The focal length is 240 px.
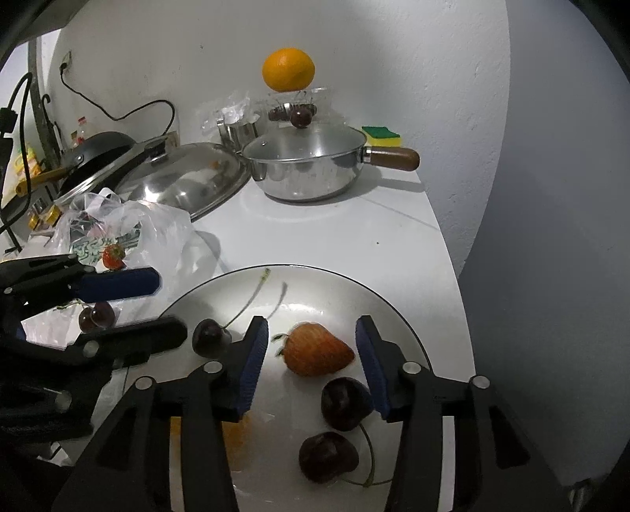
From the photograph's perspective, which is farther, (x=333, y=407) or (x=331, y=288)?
(x=331, y=288)

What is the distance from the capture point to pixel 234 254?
24.2cm

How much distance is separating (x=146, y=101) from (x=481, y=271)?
98.7 cm

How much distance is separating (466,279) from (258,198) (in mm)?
450

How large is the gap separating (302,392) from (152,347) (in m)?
0.091

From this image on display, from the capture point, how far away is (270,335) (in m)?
0.162

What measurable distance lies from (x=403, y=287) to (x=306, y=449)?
146 millimetres

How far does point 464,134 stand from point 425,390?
61.5 centimetres

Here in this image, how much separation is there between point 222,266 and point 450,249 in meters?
0.706

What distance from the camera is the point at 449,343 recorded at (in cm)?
14.8

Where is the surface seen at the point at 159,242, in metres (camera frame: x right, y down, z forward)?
(-0.138, -0.013, 0.189)

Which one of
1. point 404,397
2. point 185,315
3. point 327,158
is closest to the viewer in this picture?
point 404,397

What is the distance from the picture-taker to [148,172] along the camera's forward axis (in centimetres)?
32.0

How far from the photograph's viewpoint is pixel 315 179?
0.869ft

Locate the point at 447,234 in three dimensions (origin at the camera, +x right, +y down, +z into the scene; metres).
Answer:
(0.416, -0.069, 0.656)

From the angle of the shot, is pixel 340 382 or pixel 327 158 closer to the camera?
pixel 340 382

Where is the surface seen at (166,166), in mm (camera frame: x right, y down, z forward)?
(-235, -147, 322)

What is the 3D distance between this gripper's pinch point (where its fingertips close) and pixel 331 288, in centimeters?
3.9

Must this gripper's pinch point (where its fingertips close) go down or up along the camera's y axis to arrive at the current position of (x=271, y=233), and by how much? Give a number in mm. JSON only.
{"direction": "up", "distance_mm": 62}

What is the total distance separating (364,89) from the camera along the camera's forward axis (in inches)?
17.40

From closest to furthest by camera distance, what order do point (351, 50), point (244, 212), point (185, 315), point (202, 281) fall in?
1. point (185, 315)
2. point (202, 281)
3. point (244, 212)
4. point (351, 50)

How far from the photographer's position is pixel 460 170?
51.4 cm

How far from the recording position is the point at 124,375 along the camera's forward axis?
0.125m

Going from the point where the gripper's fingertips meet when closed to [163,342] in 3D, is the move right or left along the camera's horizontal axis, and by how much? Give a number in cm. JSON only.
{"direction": "left", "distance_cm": 6.9}

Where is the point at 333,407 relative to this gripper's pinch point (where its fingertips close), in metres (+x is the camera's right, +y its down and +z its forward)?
(0.010, 0.038, -0.026)

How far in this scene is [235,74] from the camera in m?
0.452

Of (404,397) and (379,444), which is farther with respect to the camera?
(379,444)
